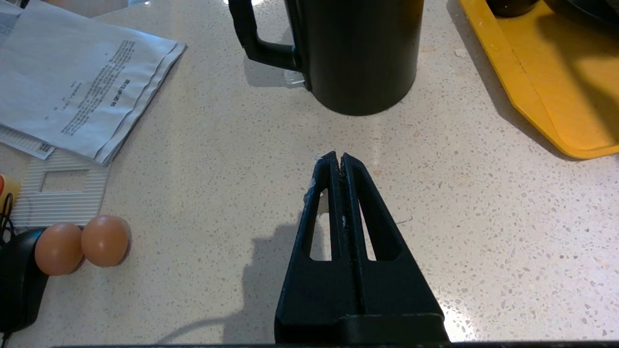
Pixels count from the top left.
Give the pixel coordinates of the tall black kettle.
(358, 53)
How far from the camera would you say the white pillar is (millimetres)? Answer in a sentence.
I don't see the white pillar anywhere in the frame.
